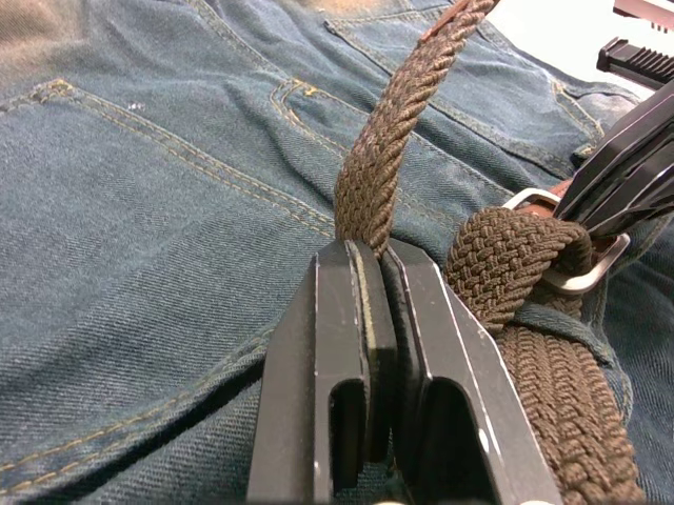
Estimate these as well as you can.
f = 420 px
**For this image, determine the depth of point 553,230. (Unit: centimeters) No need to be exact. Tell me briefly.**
I'd estimate 12 centimetres.

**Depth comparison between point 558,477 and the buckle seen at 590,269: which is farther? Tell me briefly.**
That's the buckle seen at 590,269.

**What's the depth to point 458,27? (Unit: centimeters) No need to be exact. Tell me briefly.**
Looks like 9 centimetres.

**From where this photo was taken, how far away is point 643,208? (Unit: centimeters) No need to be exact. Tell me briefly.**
It's 13 centimetres away.

